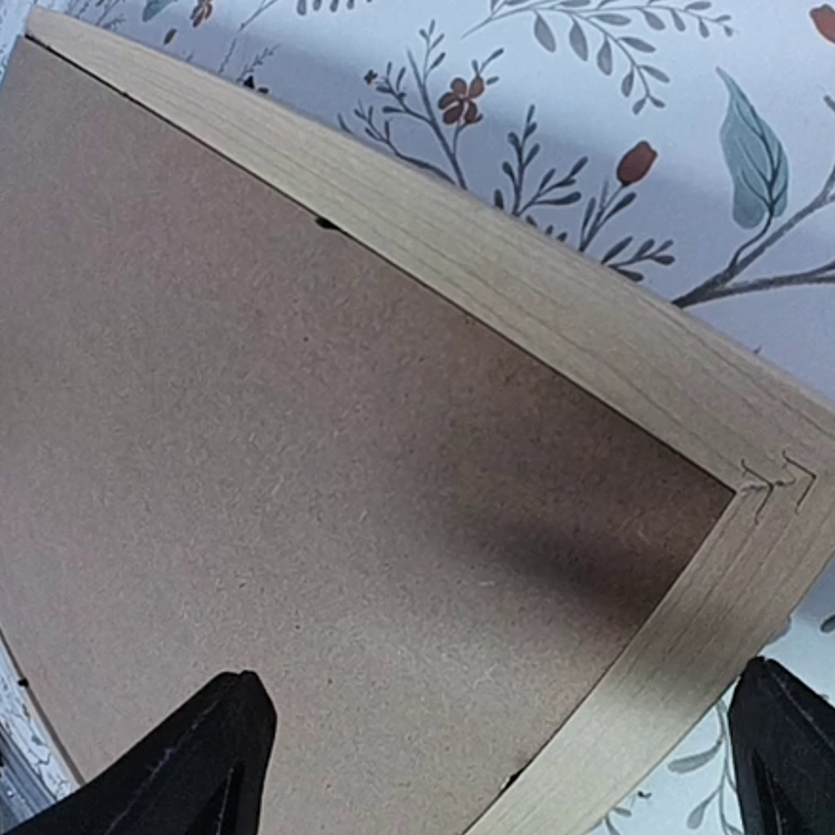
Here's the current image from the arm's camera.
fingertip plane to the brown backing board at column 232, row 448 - 6.9 centimeters
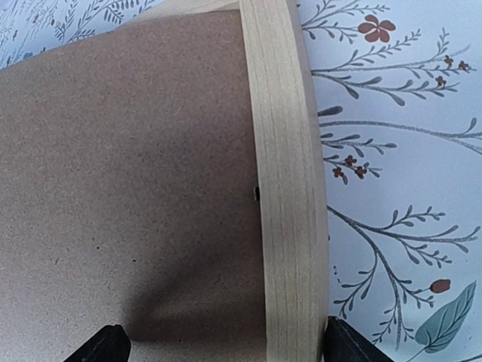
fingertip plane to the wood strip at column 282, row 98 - 3.4 centimeters
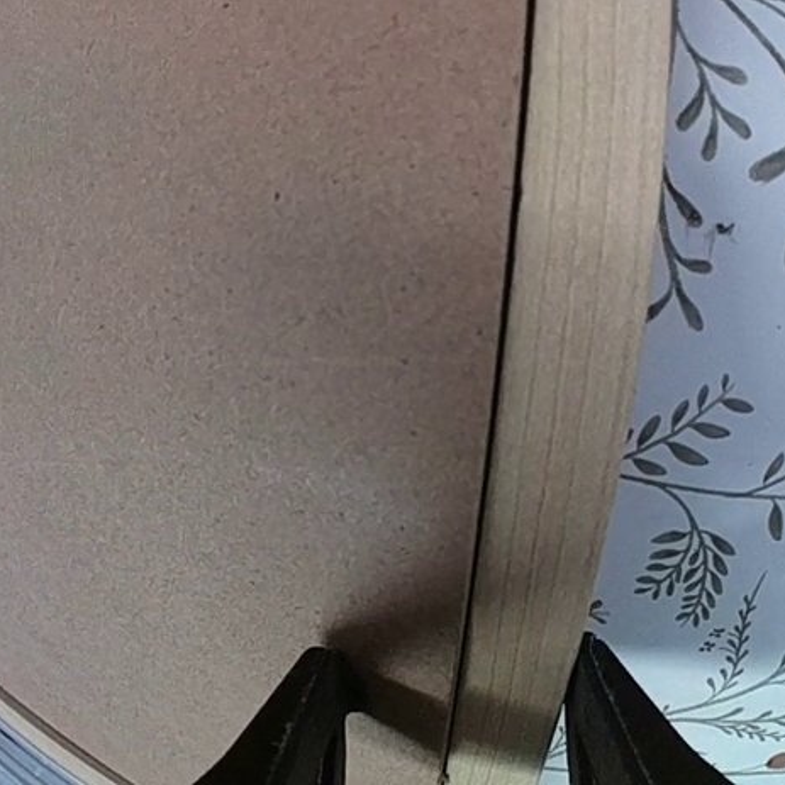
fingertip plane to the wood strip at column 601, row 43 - 2.1 centimeters
